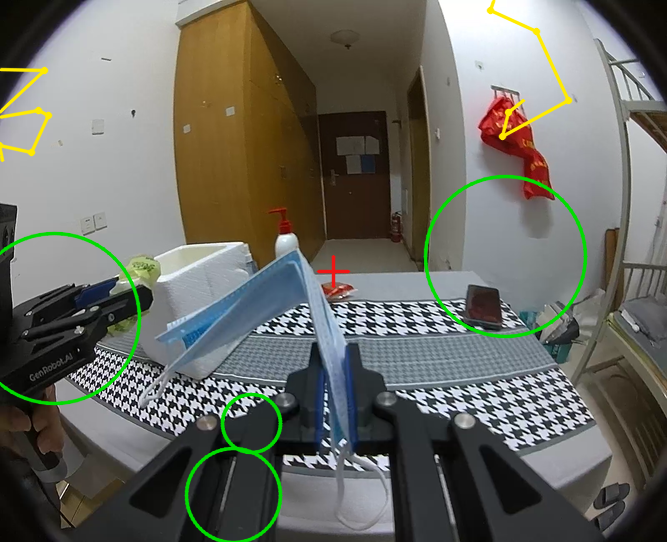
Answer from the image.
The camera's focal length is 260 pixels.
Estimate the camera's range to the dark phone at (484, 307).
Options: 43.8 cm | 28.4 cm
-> 43.8 cm
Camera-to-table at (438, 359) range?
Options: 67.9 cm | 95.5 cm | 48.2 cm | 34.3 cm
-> 34.3 cm
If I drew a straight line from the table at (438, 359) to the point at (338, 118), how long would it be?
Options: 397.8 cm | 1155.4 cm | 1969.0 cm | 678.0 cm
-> 397.8 cm
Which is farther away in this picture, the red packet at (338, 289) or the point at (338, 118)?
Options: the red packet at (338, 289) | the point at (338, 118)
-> the point at (338, 118)
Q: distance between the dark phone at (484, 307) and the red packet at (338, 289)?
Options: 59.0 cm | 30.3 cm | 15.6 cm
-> 30.3 cm
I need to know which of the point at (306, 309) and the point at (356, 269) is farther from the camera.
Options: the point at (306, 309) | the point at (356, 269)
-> the point at (356, 269)
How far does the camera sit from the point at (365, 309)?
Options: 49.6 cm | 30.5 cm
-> 49.6 cm
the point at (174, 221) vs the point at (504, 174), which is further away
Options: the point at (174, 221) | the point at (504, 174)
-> the point at (174, 221)
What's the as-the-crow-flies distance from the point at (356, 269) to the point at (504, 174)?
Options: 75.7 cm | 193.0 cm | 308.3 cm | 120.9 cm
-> 193.0 cm
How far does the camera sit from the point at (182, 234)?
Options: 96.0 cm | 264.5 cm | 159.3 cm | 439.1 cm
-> 159.3 cm
